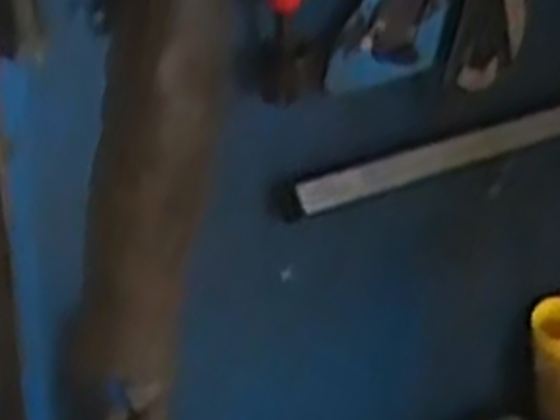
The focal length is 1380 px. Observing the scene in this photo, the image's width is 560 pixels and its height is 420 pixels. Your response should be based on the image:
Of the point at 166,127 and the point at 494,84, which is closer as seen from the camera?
the point at 166,127

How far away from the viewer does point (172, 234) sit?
435 mm

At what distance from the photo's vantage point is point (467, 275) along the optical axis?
3.006 ft

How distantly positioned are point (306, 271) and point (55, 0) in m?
0.242

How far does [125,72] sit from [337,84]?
1.136ft

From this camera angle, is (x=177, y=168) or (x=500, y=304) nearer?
(x=177, y=168)

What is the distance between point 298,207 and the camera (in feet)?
2.456

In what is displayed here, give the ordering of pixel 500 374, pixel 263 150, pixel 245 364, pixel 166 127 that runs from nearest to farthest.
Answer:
pixel 166 127, pixel 263 150, pixel 245 364, pixel 500 374

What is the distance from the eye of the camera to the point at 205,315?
78.5 centimetres

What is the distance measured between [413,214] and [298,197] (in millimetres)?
109

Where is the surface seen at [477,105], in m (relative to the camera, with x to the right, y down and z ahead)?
(0.123, -0.065, 0.855)

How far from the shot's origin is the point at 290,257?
778 mm

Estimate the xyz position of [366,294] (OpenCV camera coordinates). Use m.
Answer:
(0.052, 0.051, 0.831)

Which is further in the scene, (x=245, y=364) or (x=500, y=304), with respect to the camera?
(x=500, y=304)

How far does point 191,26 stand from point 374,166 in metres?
0.409

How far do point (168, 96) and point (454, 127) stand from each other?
459 mm

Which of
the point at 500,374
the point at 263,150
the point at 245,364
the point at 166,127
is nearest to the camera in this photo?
the point at 166,127

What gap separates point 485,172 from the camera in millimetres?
905

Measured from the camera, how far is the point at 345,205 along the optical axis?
2.533 ft

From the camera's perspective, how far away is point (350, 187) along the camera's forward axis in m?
0.780

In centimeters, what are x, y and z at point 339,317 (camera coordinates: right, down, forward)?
(3.5, 6.4, 82.5)

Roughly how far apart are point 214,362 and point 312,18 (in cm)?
21.7

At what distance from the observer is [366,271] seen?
823mm
